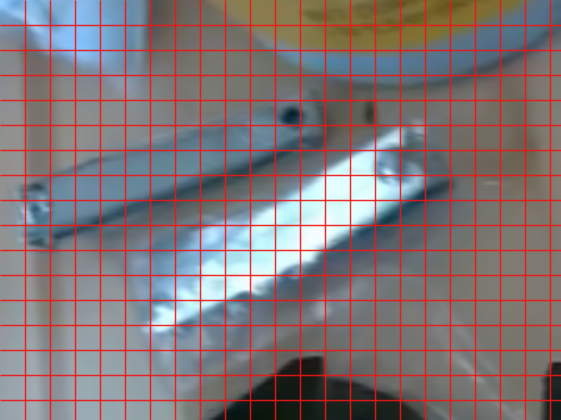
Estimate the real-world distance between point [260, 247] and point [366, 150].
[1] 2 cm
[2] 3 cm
[2]
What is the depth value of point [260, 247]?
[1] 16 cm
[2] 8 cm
[1]
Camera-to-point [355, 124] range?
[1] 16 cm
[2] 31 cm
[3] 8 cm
[1]
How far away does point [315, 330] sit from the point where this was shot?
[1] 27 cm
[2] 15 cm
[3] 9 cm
[2]
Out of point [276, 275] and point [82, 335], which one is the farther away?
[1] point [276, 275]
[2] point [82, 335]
[2]
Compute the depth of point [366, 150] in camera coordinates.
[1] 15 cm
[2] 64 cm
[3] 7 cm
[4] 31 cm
[1]
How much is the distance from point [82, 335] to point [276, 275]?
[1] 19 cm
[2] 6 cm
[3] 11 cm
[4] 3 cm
[2]
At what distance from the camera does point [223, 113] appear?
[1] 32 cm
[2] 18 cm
[2]
